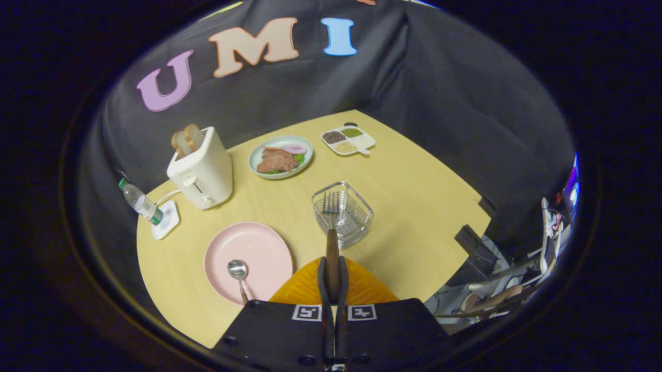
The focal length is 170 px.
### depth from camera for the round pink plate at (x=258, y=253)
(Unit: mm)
310 mm

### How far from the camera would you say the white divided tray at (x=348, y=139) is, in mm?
576 mm

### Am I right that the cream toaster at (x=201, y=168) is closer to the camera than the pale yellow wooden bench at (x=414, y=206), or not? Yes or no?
yes

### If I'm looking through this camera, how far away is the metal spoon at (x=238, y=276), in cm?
26.2 cm

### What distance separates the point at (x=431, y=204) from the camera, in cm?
40.4 cm

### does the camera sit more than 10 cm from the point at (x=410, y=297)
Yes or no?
yes

